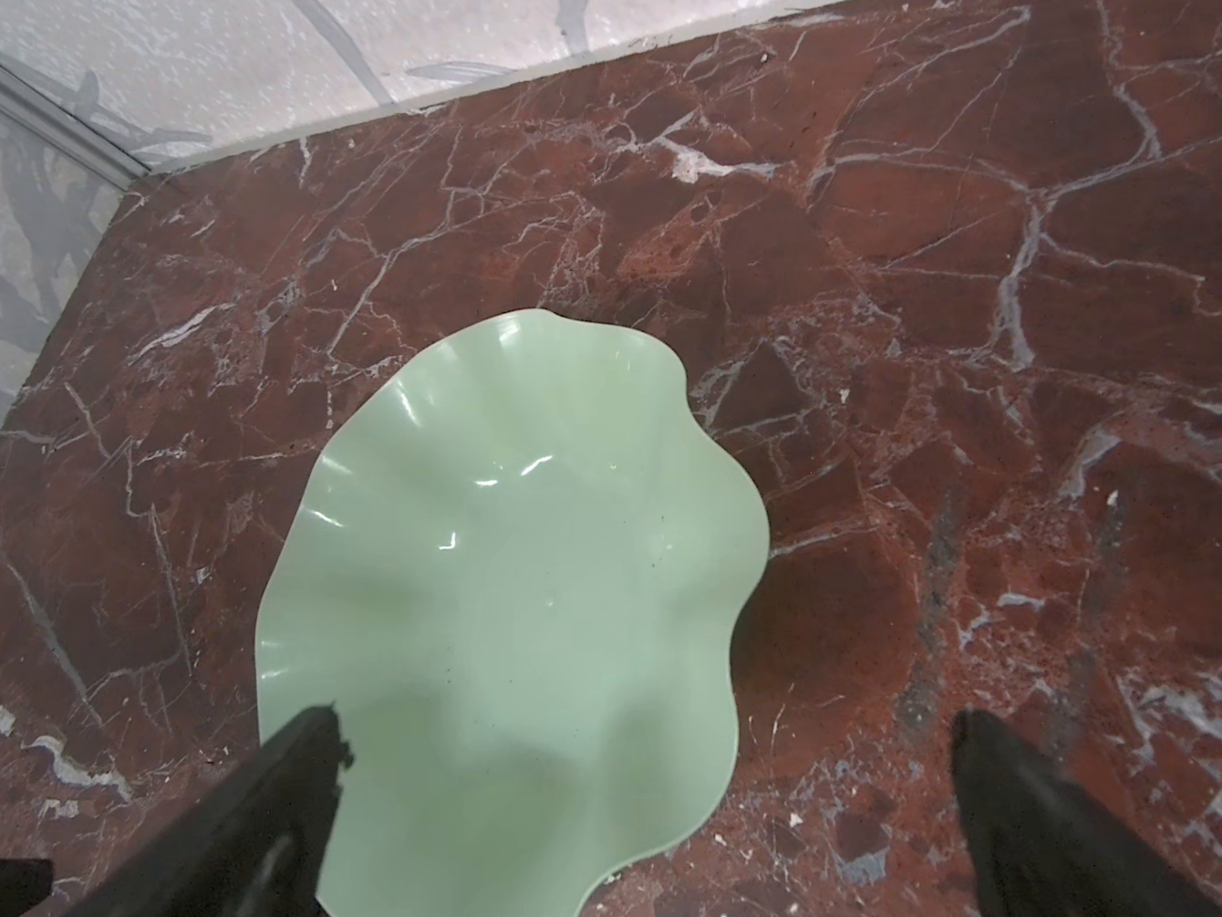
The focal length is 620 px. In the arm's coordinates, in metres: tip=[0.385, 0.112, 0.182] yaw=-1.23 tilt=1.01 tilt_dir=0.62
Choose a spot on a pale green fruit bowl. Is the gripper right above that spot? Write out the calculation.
Pale green fruit bowl: at (516, 576)
Where the gripper would land: (810, 734)
Offset right in the picture: about -0.131 m
Offset up in the picture: about 0.064 m
Picture right, in the arm's axes = (cos(yaw), sin(yaw)) = (cos(-1.23), sin(-1.23)) = (0.334, -0.942)
Picture up, in the arm's axes = (-sin(yaw), cos(yaw)) = (0.942, 0.334)
Move = offset right * picture right + offset up * picture up = -0.131 * (0.334, -0.942) + 0.064 * (0.942, 0.334) = (0.017, 0.145) m
Target = tip + move = (0.385, 0.112) + (0.017, 0.145) = (0.402, 0.257) m
Distance to move = sqrt(0.017^2 + 0.145^2) = 0.146 m
Lined up (within 0.02 m)? 0.146 >= 0.02, so no
